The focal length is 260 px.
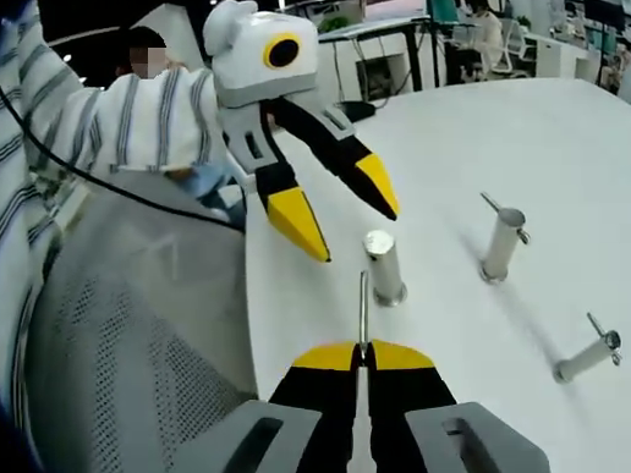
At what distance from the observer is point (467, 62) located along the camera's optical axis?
5.076 ft

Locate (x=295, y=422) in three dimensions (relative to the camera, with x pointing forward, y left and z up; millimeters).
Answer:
(52, 7, -46)

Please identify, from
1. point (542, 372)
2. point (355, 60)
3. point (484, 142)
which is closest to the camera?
point (542, 372)

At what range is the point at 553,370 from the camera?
101 millimetres

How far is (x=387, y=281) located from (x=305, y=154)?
28.8 centimetres

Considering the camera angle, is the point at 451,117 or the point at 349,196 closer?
the point at 349,196

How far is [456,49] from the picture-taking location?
4.912 ft

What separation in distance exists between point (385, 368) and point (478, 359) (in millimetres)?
104

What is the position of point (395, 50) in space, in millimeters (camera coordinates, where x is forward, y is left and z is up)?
(1512, -545, 1401)

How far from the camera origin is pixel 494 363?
127mm

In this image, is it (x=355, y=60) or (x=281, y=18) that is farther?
(x=355, y=60)

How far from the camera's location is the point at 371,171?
0.170m

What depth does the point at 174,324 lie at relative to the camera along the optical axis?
18.2 cm

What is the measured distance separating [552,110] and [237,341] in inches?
25.67

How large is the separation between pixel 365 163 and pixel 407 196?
0.112 metres

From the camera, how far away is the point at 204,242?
0.257m

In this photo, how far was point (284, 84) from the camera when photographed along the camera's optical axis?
0.169 meters

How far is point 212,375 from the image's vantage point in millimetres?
177

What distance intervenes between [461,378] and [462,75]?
2468 millimetres

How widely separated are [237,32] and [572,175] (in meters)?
0.388

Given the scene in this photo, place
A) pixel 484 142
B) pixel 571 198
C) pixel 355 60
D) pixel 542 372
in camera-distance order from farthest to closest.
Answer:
pixel 355 60, pixel 484 142, pixel 571 198, pixel 542 372

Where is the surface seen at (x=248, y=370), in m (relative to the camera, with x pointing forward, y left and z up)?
(0.203, 0.063, -0.118)
